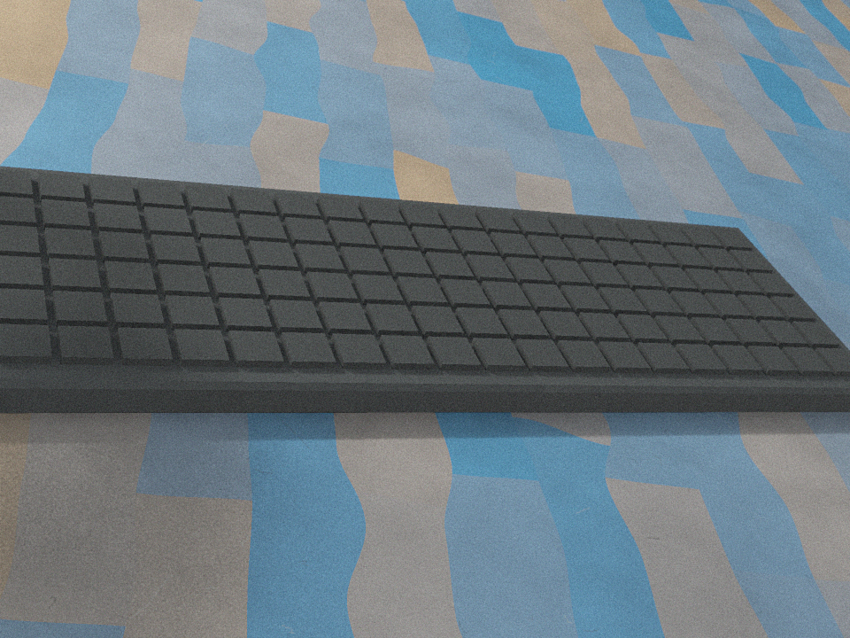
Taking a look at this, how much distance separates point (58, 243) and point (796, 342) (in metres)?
0.313

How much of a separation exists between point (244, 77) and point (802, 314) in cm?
30.5

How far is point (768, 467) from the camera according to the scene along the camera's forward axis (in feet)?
1.489

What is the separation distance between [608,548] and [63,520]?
0.178 metres

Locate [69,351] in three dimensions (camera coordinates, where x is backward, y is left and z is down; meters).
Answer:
(-0.364, 0.113, 0.010)

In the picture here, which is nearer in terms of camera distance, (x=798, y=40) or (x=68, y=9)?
(x=68, y=9)

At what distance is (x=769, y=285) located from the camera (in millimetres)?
544

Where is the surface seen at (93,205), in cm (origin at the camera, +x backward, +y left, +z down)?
(-44.0, 12.7, -4.4)

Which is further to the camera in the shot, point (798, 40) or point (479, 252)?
point (798, 40)

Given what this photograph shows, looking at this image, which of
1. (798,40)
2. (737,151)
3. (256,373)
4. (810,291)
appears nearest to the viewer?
(256,373)

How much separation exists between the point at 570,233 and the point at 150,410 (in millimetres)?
230

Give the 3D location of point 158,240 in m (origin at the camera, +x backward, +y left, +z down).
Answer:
(-0.428, 0.099, -0.029)

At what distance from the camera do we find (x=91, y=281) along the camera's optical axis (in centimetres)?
39.7

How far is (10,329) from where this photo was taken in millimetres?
365

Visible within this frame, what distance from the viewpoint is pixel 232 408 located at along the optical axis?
0.385 meters

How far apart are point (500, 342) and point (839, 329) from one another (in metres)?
0.217

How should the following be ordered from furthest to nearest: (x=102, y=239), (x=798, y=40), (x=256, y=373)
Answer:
(x=798, y=40), (x=102, y=239), (x=256, y=373)

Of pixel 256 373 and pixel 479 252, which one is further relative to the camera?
pixel 479 252

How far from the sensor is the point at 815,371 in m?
0.492

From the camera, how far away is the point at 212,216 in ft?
1.483

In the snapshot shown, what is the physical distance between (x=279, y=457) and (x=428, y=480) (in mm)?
52

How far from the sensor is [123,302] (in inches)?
15.45

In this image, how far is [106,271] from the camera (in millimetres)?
404
